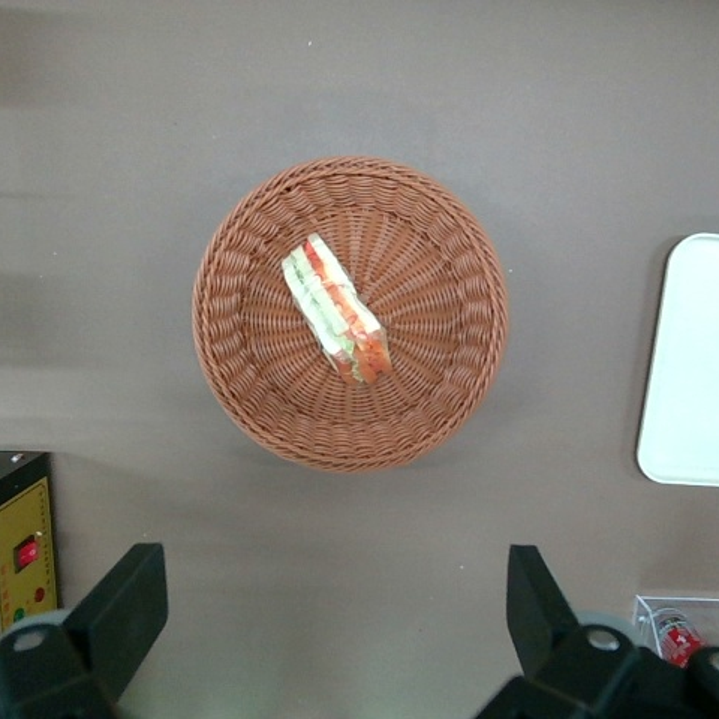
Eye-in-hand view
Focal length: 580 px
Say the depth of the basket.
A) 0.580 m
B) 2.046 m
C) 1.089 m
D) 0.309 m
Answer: A)
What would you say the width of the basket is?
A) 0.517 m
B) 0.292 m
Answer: B)
